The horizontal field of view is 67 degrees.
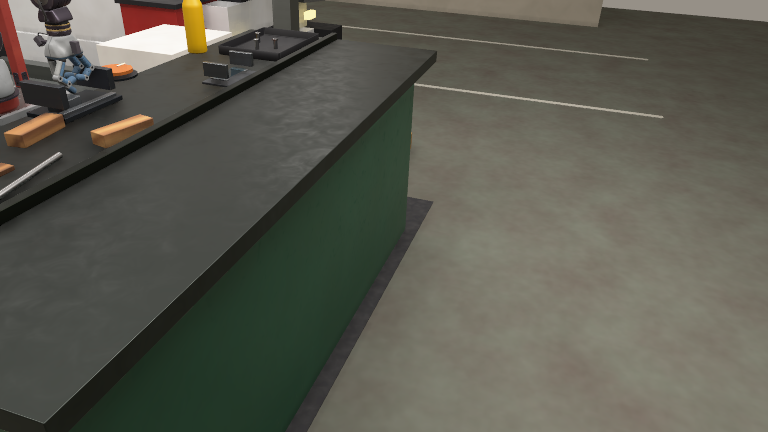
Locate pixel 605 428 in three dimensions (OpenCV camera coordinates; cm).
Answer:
(69.0, 66.2, 181.0)

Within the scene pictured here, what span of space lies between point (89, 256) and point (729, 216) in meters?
3.08

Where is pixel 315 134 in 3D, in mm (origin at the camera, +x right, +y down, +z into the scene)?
(-183, -218, 1552)

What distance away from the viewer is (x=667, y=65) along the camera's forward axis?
5.68 meters

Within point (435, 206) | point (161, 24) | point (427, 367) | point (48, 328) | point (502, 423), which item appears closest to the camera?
point (48, 328)

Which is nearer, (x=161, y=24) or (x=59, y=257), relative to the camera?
(x=59, y=257)

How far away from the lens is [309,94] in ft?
6.04

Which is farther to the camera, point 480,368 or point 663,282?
point 663,282

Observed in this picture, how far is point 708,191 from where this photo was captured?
3.29 m

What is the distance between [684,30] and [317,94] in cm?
689.6

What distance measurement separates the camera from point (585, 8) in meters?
7.12

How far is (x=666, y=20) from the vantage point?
7712 mm

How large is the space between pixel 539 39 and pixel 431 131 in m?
3.21

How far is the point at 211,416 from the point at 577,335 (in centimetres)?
142.7

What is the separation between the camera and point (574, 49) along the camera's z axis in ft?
20.08

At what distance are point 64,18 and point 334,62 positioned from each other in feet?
3.04

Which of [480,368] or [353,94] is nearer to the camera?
[353,94]

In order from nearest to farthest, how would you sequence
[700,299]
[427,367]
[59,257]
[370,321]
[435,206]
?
[59,257] < [427,367] < [370,321] < [700,299] < [435,206]

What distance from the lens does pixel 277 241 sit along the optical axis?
1445 millimetres

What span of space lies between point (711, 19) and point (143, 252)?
29.003ft

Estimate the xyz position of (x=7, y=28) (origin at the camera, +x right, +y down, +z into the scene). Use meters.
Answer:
(-1.153, -0.574, 1.779)

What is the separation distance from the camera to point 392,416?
1.82m

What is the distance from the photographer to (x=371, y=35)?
6350 mm
